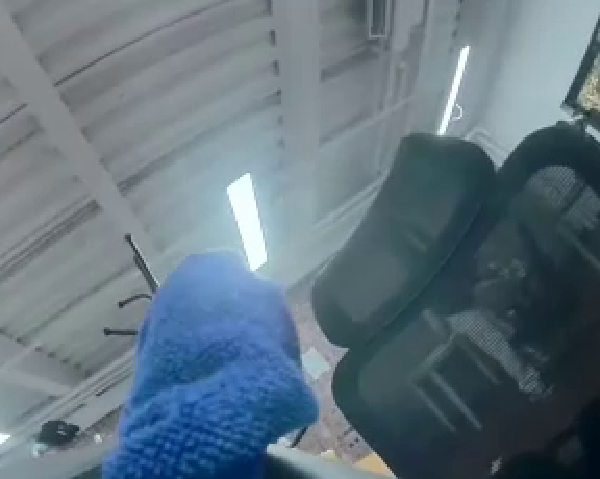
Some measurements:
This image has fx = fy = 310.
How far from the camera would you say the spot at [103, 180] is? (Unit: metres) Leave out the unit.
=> 1.625
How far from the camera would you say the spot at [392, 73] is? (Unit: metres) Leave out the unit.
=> 2.966
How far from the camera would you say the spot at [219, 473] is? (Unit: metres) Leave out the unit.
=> 0.059
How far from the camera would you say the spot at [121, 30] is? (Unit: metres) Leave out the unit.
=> 1.397
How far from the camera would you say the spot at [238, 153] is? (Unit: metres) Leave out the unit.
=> 2.616
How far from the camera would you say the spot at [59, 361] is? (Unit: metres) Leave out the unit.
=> 2.418
